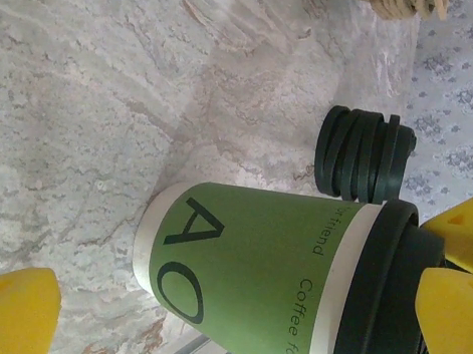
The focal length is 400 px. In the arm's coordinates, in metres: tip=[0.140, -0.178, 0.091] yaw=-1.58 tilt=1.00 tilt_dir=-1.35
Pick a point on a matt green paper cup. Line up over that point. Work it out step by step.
Matt green paper cup: at (299, 282)
Where the gripper would land: (33, 207)
Offset right in the picture ≈ 0.039 m
Offset up in the picture ≈ -0.022 m
Picture right, in the arm's axes = (cos(yaw), sin(yaw)) = (cos(-1.58), sin(-1.58)) = (-0.009, -1.000)
Picture up, in the arm's axes = (-sin(yaw), cos(yaw)) = (1.000, -0.009)
Move = offset right × picture right + offset up × picture up = 0.039 × (-0.009, -1.000) + (-0.022) × (1.000, -0.009) = (-0.022, -0.039) m
New position = tip + move = (0.140, -0.178) + (-0.022, -0.039) = (0.118, -0.217) m
Distance to move = √((-0.022)² + (-0.039)²) = 0.045 m
Lined up to begin with (within 0.02 m)? 0.045 ≥ 0.02, so no
